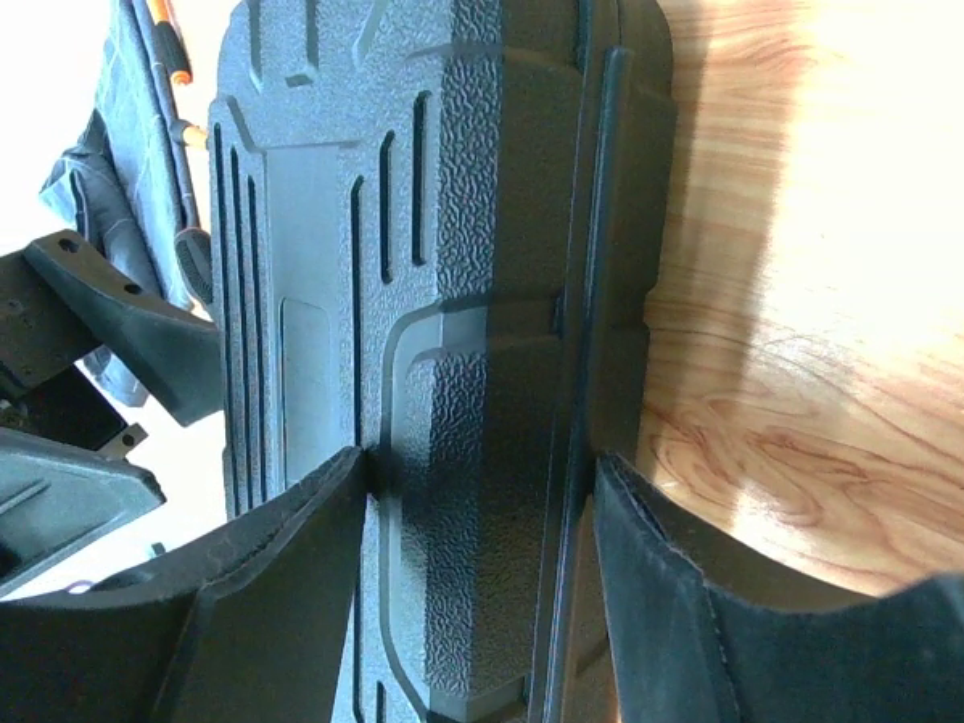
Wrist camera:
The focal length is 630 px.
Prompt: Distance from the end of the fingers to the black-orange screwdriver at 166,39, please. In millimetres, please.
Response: 416 millimetres

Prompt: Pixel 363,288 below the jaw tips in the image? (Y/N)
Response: N

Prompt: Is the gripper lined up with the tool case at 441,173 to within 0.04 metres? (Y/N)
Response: N

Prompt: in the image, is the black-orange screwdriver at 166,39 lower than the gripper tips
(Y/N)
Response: N

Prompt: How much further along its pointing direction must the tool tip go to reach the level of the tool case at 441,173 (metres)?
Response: 0.025 metres

